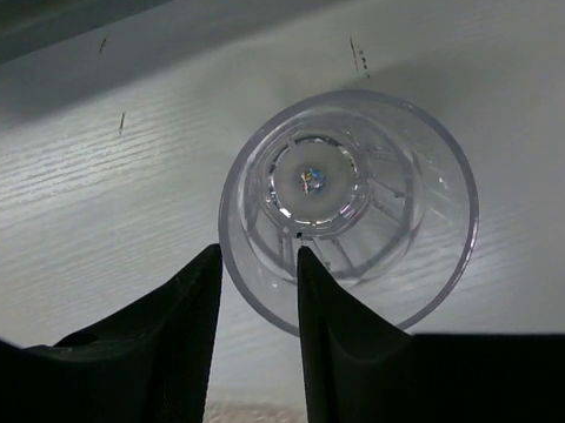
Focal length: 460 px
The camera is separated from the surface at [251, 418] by 26 cm.
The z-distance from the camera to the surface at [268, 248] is 23 cm.
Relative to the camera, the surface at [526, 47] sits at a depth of 22 cm.
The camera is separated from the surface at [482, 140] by 23 cm.
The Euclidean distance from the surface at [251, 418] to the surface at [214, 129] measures 16 cm.
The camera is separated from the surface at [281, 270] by 24 cm.
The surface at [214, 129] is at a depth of 22 cm.
